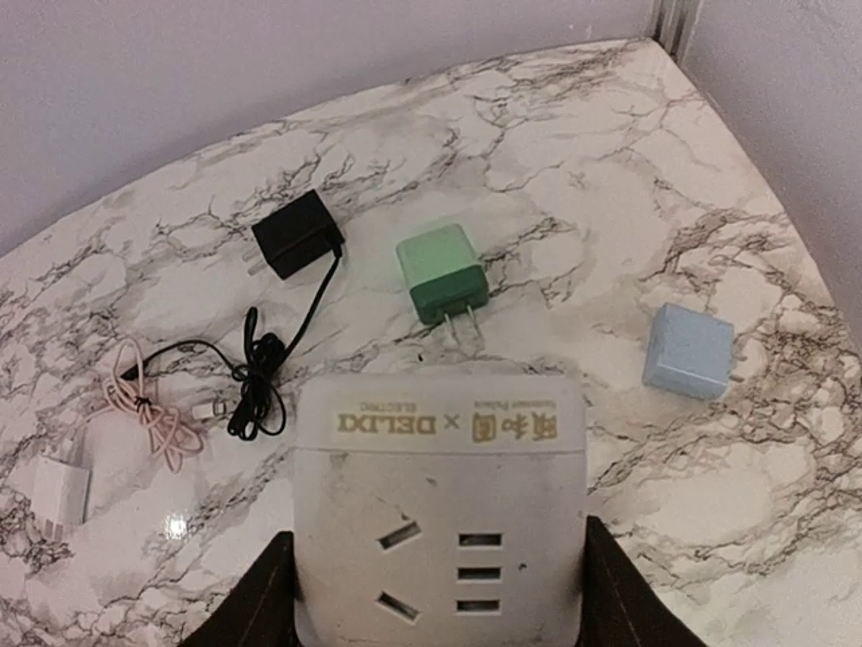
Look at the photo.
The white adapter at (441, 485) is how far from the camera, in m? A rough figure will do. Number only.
0.08
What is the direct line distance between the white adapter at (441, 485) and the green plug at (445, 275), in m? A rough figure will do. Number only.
0.18
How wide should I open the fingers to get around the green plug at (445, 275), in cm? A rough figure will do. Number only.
4
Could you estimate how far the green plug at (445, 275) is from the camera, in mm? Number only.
245
